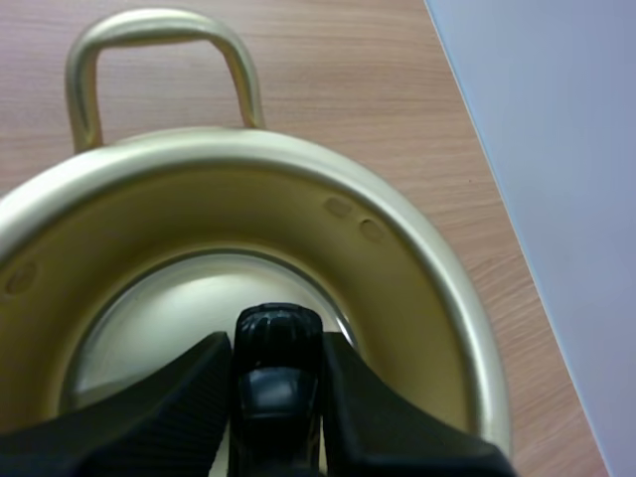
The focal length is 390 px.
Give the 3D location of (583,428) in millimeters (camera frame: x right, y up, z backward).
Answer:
(148, -105, -215)

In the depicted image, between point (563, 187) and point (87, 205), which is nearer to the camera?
point (87, 205)

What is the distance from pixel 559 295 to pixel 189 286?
0.204 m

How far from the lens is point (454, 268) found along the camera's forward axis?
0.132 metres

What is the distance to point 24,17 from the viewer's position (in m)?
0.182

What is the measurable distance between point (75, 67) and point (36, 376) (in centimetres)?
10.1

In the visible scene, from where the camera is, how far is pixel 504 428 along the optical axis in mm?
120

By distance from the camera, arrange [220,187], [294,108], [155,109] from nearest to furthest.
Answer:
[220,187] → [155,109] → [294,108]

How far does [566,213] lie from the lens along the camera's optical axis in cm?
21.0

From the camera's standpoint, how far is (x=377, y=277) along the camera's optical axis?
0.152 m

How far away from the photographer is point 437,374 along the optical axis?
13.6cm

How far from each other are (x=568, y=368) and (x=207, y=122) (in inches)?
9.66

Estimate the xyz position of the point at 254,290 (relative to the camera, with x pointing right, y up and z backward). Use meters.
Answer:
(-0.030, -0.022, -0.175)

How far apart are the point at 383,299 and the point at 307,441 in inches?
2.62

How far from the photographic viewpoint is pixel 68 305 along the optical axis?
132 millimetres

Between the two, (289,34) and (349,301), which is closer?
(349,301)

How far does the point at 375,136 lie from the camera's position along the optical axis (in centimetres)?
22.9

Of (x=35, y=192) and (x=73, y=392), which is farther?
(x=73, y=392)

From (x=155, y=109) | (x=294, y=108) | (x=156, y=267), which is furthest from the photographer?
(x=294, y=108)

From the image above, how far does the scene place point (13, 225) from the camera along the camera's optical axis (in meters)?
0.095

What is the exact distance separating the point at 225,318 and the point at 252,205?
0.181 feet

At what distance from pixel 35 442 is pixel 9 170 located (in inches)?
5.96

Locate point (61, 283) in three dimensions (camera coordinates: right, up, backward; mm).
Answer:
(-83, -13, -122)
